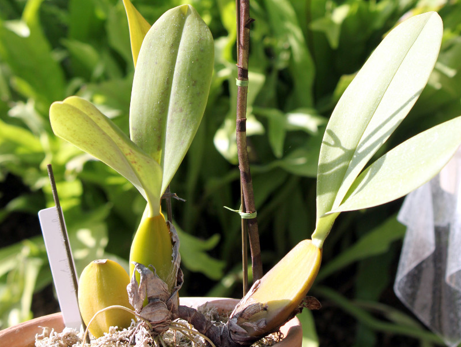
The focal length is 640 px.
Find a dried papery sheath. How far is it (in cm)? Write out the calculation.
Location: (154, 298)
Edge pixels: (136, 262), (168, 327)
Size in the image = √((168 − 136)² + (327 − 262)²) = 72 px
Actual size ≈ 3.8 cm
Distance from the camera = focal length × actual size ÷ size in the image = 640 × 3.8 ÷ 72 = 33.8 cm
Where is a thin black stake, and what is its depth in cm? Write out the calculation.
Location: (64, 237)
Edge pixels: (48, 164), (88, 342)
Size in the image = √((88 − 48)² + (342 − 164)²) = 182 px
Actual size ≈ 10.9 cm
Distance from the camera = focal length × actual size ÷ size in the image = 640 × 10.9 ÷ 182 = 38.3 cm
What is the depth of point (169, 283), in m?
0.353
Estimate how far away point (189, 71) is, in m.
0.355
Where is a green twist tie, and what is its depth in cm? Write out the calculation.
Location: (243, 213)
Edge pixels: (223, 206), (255, 217)
Size in the image = √((255 − 223)² + (217 − 206)²) = 34 px
Actual size ≈ 2.0 cm
Distance from the camera = focal length × actual size ÷ size in the image = 640 × 2.0 ÷ 34 = 37.6 cm
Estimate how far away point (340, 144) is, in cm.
35.6
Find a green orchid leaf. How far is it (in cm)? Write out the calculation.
Location: (376, 105)
Edge pixels: (317, 218), (433, 12)
Size in the image = √((433 − 317)² + (218 − 12)²) = 236 px
Actual size ≈ 13.0 cm
Distance from the camera = focal length × actual size ÷ size in the image = 640 × 13.0 ÷ 236 = 35.3 cm
